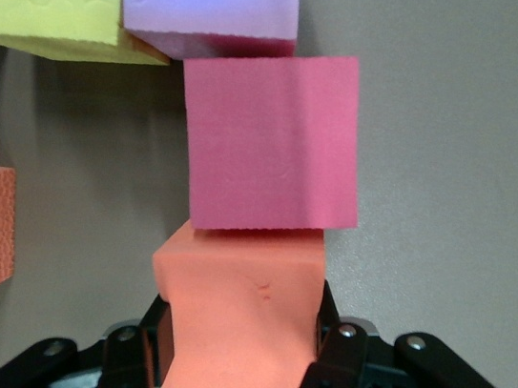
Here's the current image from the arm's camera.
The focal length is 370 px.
Question: Estimate the camera's range to the red cube at (x=271, y=143).
Answer: Around 12.7 centimetres

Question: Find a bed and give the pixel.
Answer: No bed in view

Question: Find an orange cube and give the pixel.
Answer: (x=241, y=313)

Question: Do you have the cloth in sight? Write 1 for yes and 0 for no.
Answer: 0

